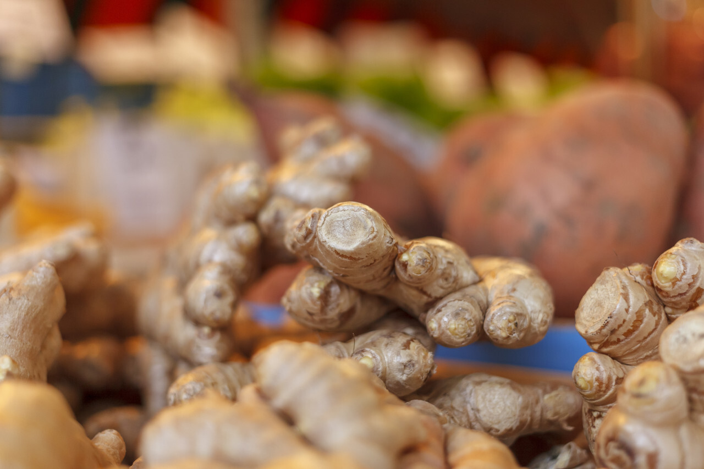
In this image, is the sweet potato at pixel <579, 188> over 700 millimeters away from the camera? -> No
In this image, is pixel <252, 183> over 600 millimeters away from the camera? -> No
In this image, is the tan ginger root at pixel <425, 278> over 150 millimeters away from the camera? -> Yes
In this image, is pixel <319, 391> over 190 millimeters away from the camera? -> Yes
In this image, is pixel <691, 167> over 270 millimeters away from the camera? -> Yes
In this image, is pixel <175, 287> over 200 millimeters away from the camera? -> Yes
